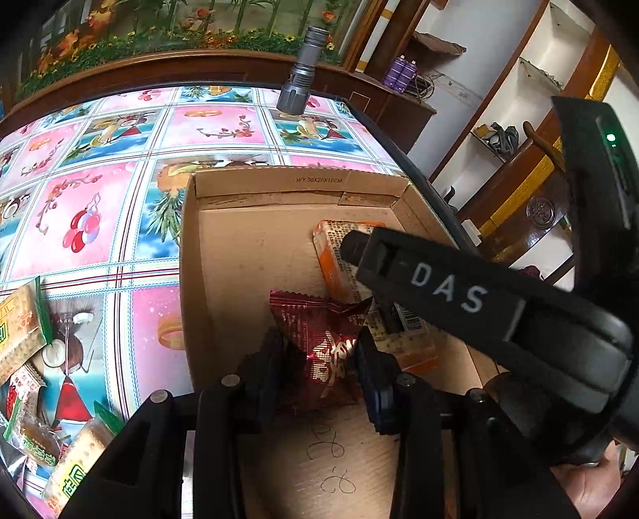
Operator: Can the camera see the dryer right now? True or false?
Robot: False
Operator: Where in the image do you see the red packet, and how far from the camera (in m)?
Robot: [320, 347], 0.101m
